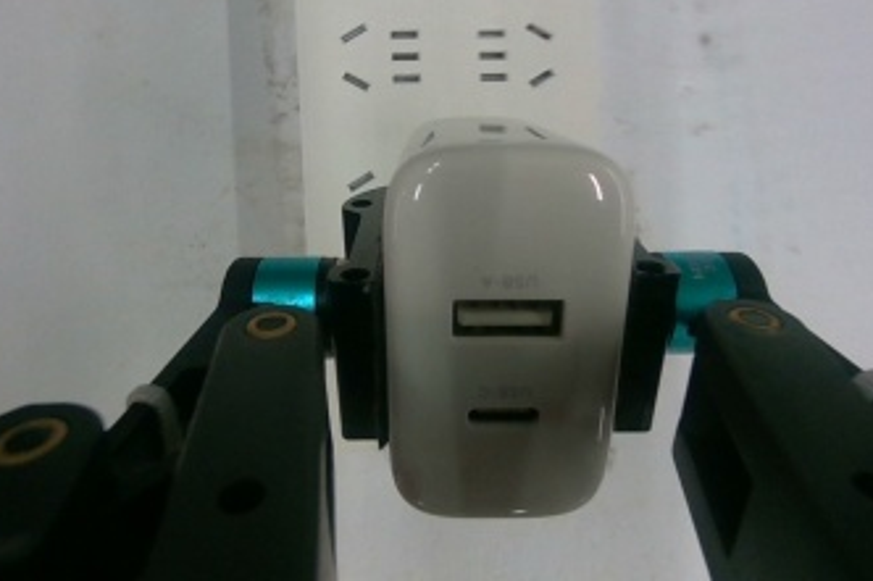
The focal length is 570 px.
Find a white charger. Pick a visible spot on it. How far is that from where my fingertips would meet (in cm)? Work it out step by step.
Where the fingertips would meet: at (477, 309), depth ≈ 11.2 cm
White charger: at (508, 332), depth ≈ 8.4 cm
Ahead = object depth − fingertip depth = 8.4 − 11.2 = -2.8 cm
Right of the fingertips ≈ 0.2 cm
Down from the fingertips ≈ 0.1 cm
Distance = √(ahead² + right² + down²) = √((-2.8)² + 0.2² + 0.1²) = 2.8 cm
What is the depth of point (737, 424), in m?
0.066
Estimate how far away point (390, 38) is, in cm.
16.1
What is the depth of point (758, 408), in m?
0.061
